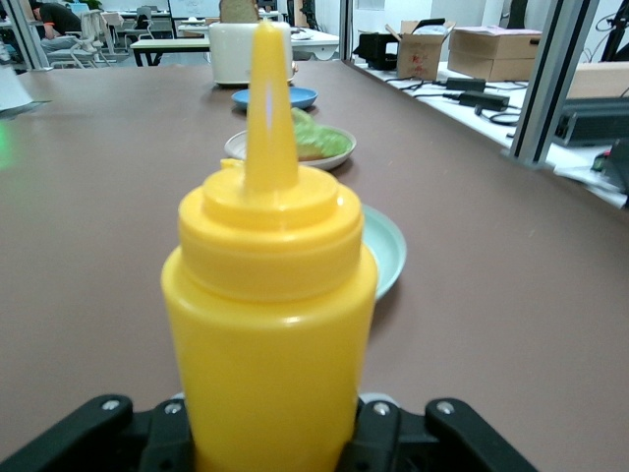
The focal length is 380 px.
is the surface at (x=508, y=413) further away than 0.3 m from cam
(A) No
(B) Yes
A
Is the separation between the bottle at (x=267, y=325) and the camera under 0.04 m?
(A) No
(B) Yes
A
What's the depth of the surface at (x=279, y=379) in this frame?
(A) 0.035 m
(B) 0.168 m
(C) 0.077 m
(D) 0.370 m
C
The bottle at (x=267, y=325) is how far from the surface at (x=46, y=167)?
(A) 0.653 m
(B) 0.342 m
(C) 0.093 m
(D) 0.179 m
A
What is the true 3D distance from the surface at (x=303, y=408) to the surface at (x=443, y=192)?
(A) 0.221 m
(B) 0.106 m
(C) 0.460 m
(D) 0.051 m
C
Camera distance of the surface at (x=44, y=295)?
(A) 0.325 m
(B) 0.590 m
A
